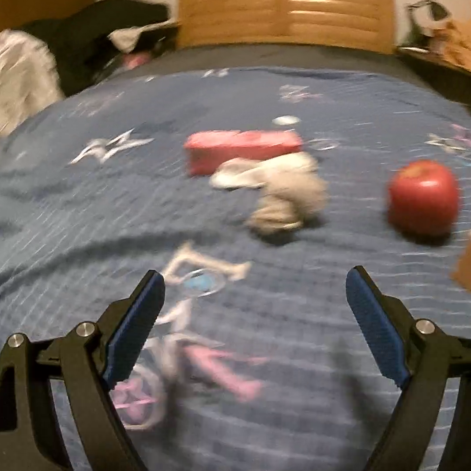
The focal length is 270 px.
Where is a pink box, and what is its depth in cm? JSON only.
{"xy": [240, 150], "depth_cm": 30.4}
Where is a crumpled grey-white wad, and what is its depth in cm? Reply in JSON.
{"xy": [284, 194], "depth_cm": 23.5}
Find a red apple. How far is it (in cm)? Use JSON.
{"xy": [423, 197], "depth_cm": 20.9}
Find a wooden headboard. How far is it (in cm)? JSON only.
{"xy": [284, 12], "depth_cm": 145.0}
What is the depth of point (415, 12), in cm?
123.1
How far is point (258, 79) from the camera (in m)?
0.760
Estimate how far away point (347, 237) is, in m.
0.236
